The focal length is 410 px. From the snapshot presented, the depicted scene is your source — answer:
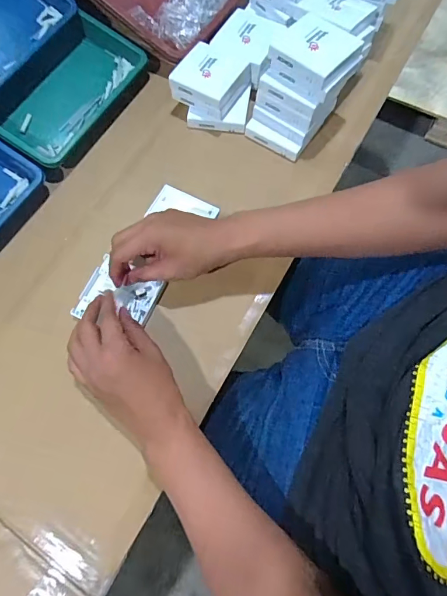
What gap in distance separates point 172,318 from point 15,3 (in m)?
0.53

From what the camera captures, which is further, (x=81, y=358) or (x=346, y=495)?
(x=81, y=358)

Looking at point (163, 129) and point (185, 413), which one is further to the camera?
point (163, 129)

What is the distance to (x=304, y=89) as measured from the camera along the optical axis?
48.8 cm

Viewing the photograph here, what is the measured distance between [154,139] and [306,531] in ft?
1.69

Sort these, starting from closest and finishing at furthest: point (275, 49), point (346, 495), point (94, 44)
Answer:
point (346, 495), point (275, 49), point (94, 44)

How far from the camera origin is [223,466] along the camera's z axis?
16.01 inches

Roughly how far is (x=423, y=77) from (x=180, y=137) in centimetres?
121.9

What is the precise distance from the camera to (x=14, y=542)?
17.94 inches

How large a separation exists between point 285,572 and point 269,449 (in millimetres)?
104

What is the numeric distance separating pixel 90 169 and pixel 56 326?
0.24m

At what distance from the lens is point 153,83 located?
0.59m

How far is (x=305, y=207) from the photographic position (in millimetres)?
430

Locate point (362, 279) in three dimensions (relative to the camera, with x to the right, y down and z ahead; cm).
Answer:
(16.2, -2.5, 49.0)

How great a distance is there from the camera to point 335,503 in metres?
0.39

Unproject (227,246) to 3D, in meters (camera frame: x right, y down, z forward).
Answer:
(0.003, -0.058, 0.442)

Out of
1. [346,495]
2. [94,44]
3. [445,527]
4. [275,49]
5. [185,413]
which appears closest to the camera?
[445,527]

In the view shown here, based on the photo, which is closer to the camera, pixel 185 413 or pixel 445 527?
pixel 445 527

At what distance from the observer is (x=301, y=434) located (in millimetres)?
425

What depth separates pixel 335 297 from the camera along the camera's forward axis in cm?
49.9

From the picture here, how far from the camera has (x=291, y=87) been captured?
0.50 m

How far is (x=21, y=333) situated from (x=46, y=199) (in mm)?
197

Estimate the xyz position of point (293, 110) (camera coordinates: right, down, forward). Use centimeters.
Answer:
(9.2, -25.0, 51.8)
